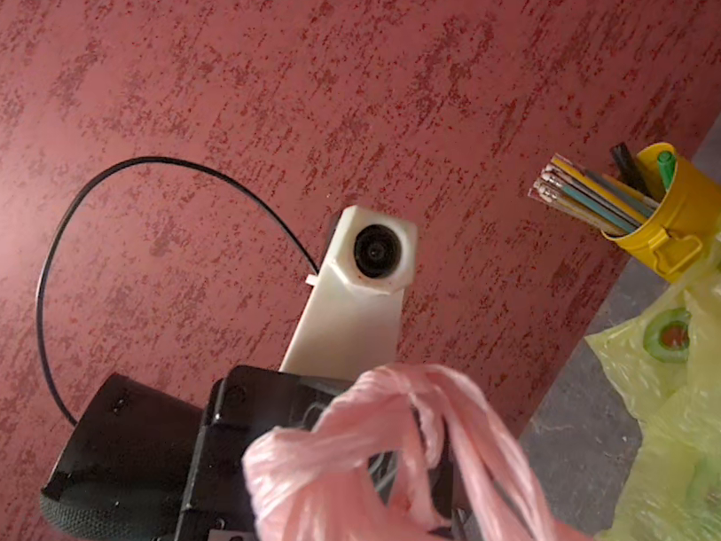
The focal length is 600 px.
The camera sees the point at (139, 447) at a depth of 28 centimeters.
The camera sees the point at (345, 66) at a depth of 64 centimeters.
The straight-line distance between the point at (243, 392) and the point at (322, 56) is 48 centimeters.
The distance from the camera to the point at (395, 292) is 26 centimeters.
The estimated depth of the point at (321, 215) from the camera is 68 centimeters.
